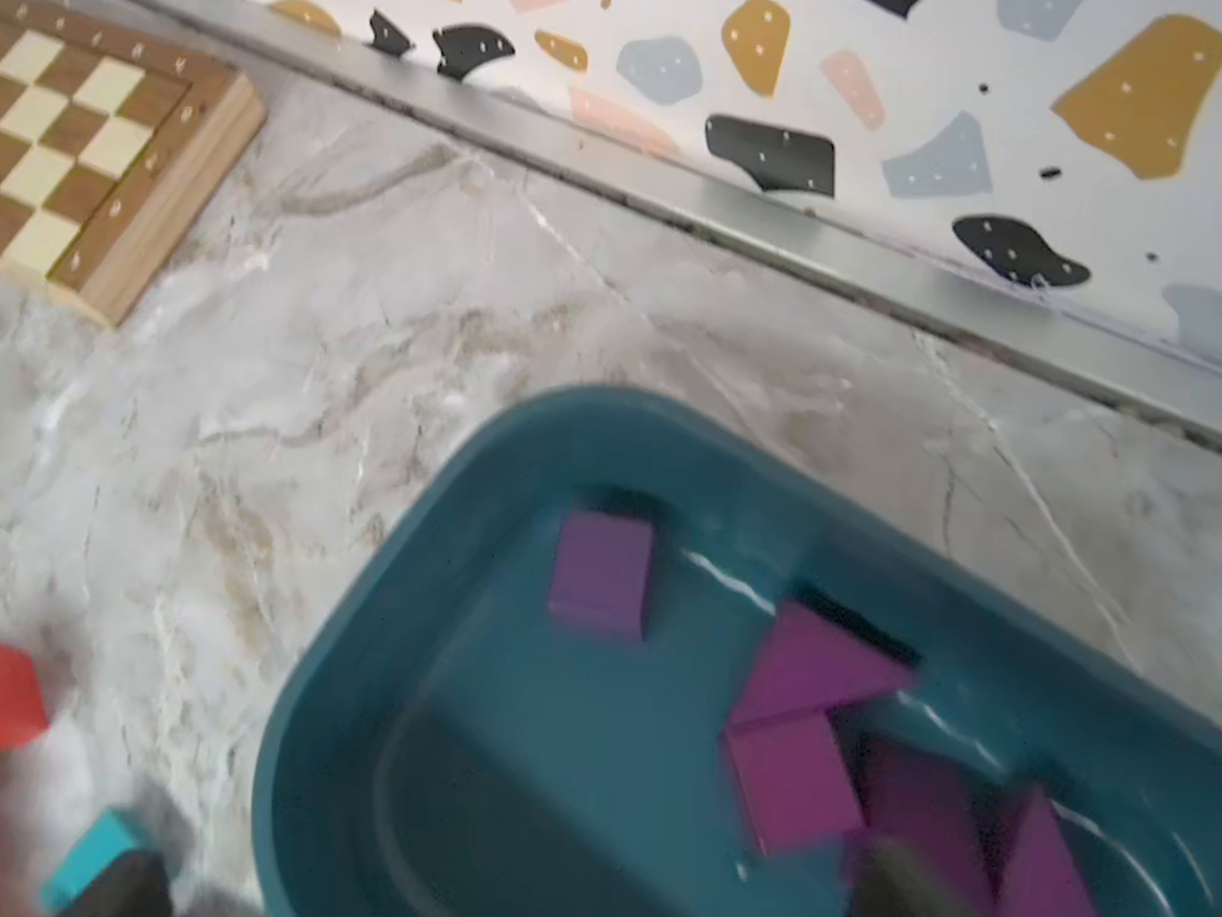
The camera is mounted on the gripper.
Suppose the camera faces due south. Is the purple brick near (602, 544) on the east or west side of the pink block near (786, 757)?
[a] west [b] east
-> b
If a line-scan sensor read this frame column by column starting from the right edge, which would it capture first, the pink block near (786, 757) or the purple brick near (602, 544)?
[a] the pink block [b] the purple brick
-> a
